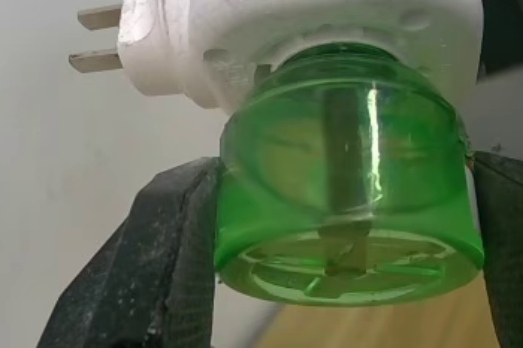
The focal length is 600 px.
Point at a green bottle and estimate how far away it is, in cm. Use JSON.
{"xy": [348, 208], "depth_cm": 8.0}
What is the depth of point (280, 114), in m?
0.087
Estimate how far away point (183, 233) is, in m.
0.073
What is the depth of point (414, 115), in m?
0.086
